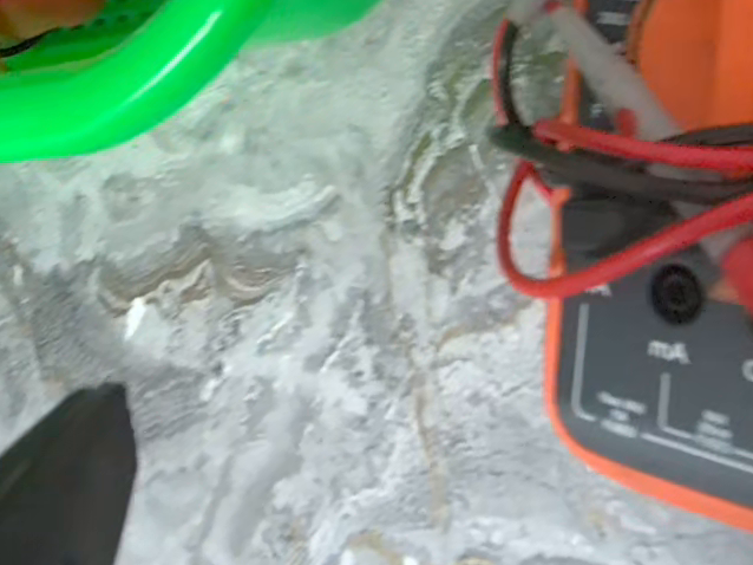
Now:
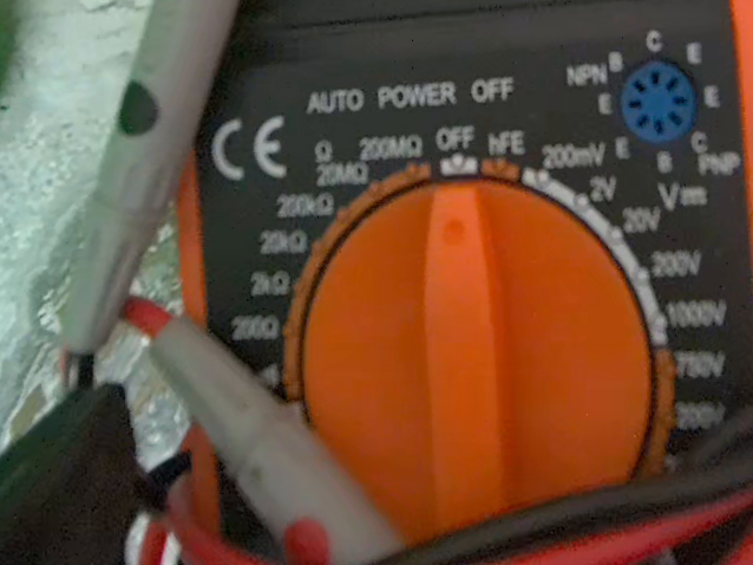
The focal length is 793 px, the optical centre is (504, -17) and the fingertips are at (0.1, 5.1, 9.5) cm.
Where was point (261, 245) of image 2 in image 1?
out of view
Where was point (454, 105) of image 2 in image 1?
out of view
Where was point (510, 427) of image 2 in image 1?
out of view
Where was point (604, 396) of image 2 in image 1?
out of view
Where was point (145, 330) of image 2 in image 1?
[550, 15]
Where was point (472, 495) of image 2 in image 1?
[735, 114]
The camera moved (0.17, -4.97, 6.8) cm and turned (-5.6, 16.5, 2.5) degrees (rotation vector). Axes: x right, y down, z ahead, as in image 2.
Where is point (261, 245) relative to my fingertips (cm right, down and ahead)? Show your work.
Match in image 1: out of view, so can't triangulate
Depth by eye ≈ 9.5 cm
Right of the camera ≈ -2.9 cm
Down from the camera ≈ 2.9 cm
Offset = (right, down, depth) − fingertips = (-2.9, 2.9, 9.5) − (0.1, 5.1, 9.5) = (-3.0, -2.2, 0.0) cm
Between the fingers? no
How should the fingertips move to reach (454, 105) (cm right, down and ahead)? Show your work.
Match in image 1: out of view, so can't triangulate
Depth by eye ≈ 9.3 cm
Right of the camera = (x − centre x) × depth ÷ focal length = (454 − 504) × 9.3 ÷ 793 = -0.6 cm
Down from the camera = (y − centre y) × depth ÷ focal length = (105 − (-17)) × 9.3 ÷ 793 = 1.4 cm
Offset = (right, down, depth) − fingertips = (-0.6, 1.4, 9.3) − (0.1, 5.1, 9.5) = (-0.7, -3.7, -0.2) cm
Between the fingers? no
